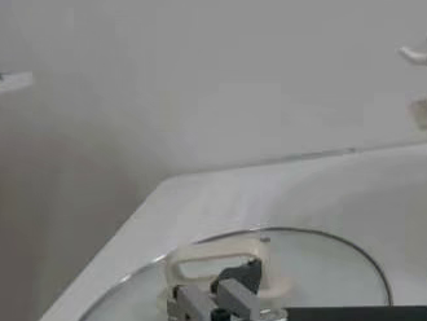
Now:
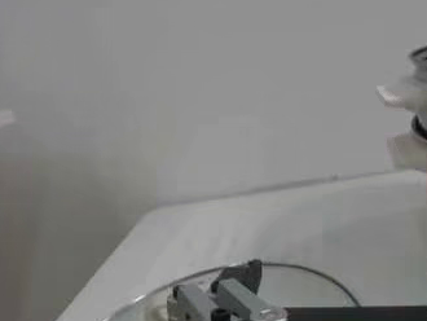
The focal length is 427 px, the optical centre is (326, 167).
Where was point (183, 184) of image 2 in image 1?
[200, 153]
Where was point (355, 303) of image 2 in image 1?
[376, 270]
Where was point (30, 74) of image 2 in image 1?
[49, 40]
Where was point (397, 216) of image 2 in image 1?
[417, 186]
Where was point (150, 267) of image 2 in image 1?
[168, 231]
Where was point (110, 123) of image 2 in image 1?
[128, 90]
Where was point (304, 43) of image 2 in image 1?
[324, 10]
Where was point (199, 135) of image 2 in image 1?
[217, 103]
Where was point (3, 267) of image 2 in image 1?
[24, 233]
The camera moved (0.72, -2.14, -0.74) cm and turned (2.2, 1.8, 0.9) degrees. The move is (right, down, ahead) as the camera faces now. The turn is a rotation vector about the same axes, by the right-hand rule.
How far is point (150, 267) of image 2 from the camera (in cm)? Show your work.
In image 1: (168, 231)
Lens distortion: small
Without the rotation = (168, 231) rotated by (-2.2, -1.8, -0.9) degrees = (153, 251)
Shift in y = 251 - 267 = -16 px
Pixels from centre = 251 - 167 = 84 px
Depth = (focal length × move down - pixels from centre × move ahead) / shift = (427 × (-2.14) - 84 × (-0.74)) / (-16) = (-913.78 - (-62.16)) / (-16) = -851.62 / (-16) = 53.2 cm
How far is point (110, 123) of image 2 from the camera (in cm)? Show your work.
In image 1: (128, 90)
Lens distortion: small
Without the rotation = (128, 90) rotated by (-2.2, -1.8, -0.9) degrees = (112, 109)
Shift in y = 109 - 123 = -14 px
Pixels from centre = 109 - 167 = -58 px
Depth = (focal length × move down - pixels from centre × move ahead) / shift = (427 × (-2.14) - (-58) × (-0.74)) / (-14) = (-913.78 - 42.92) / (-14) = -956.7 / (-14) = 68.3 cm
